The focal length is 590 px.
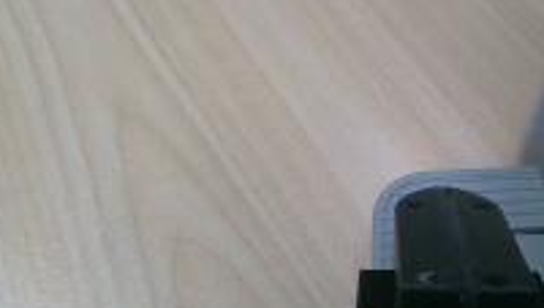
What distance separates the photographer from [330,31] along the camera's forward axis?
0.176m

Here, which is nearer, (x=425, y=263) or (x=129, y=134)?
(x=425, y=263)

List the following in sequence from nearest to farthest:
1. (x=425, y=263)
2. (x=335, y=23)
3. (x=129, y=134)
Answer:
(x=425, y=263)
(x=129, y=134)
(x=335, y=23)

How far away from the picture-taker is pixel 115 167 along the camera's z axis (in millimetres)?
144

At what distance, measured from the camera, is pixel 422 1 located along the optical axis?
187 millimetres

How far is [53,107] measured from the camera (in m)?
0.156

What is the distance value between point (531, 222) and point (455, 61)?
75 millimetres

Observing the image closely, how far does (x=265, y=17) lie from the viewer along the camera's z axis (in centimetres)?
18.0

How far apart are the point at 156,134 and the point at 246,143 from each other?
0.070 feet

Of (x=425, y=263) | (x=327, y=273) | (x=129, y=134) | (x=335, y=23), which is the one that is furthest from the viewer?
(x=335, y=23)

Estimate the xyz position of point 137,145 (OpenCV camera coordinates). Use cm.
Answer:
(-3.1, -0.2, 14.8)

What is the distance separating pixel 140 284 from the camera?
124mm

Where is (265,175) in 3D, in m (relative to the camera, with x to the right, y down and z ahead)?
(-0.001, 0.005, 0.142)

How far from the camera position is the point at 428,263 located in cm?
7.6

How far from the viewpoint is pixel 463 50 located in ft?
0.564

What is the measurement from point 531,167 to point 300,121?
59 mm

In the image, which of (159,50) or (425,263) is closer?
(425,263)

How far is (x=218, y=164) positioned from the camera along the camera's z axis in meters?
0.144

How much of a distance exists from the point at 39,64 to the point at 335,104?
0.251ft

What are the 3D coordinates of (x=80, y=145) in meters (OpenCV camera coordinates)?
(-0.043, -0.002, 0.148)

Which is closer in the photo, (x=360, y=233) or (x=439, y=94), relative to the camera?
(x=360, y=233)

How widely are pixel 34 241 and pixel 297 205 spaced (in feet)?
0.180

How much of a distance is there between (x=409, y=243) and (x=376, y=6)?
0.120 m
